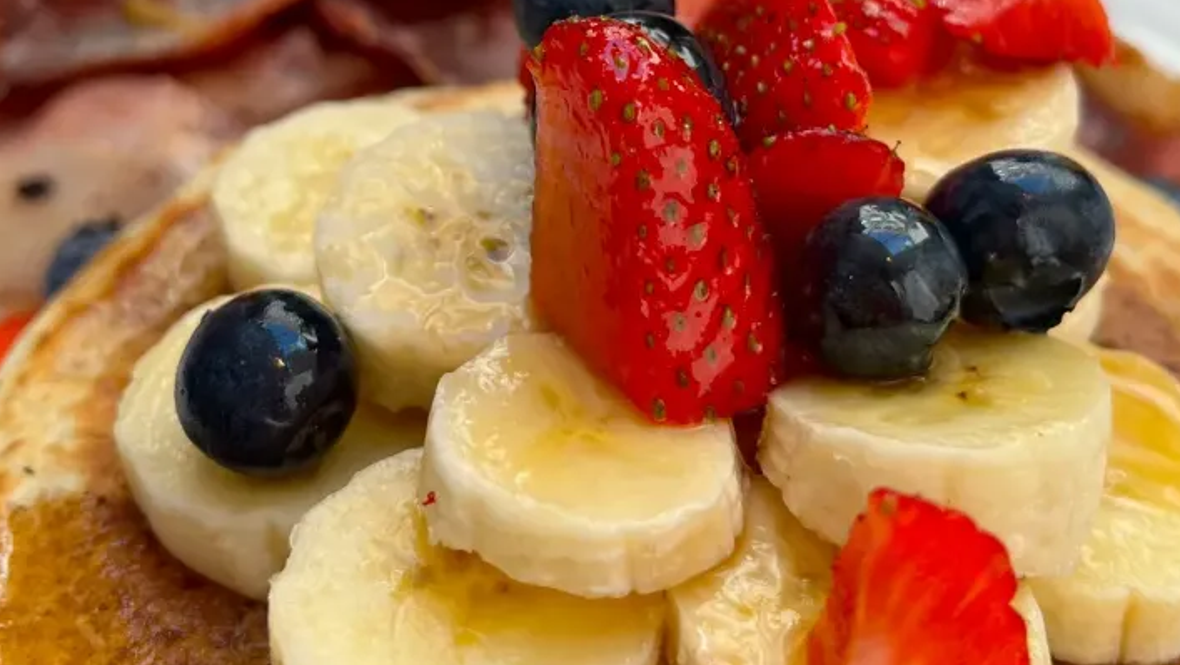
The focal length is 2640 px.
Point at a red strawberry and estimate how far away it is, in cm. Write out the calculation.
Pixel: (648, 229)
Edge pixels: (579, 19), (708, 413)
Apparent size = sqrt((708 - 579)**2 + (413 - 19)**2) = 415 px
Actual size ~ 3.7 cm
Distance from the camera = focal length * actual size / apparent size = 2640 * 3.7 / 415 = 23.5 cm
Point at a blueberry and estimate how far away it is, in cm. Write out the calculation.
Pixel: (1025, 236)
Edge pixels: (998, 154), (1053, 328)
Apparent size = sqrt((1053 - 998)**2 + (328 - 154)**2) = 182 px
Actual size ~ 1.7 cm
Distance from the camera = focal length * actual size / apparent size = 2640 * 1.7 / 182 = 24.7 cm
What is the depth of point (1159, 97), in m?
0.36
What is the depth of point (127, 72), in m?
0.36
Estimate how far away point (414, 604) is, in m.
0.24
